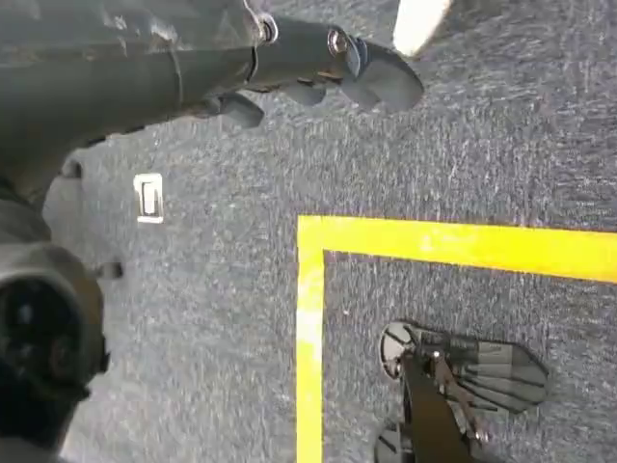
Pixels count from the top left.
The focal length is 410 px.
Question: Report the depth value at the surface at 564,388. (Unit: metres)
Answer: approximately 0.501 m

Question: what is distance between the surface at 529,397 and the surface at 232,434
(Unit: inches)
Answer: approximately 25.7 in

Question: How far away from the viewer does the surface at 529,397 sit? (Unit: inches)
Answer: approximately 20.3 in

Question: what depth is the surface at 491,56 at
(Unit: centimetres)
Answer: approximately 52.9 cm

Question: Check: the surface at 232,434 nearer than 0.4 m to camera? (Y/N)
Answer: N

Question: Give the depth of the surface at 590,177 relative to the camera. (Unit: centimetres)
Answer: approximately 47.1 cm

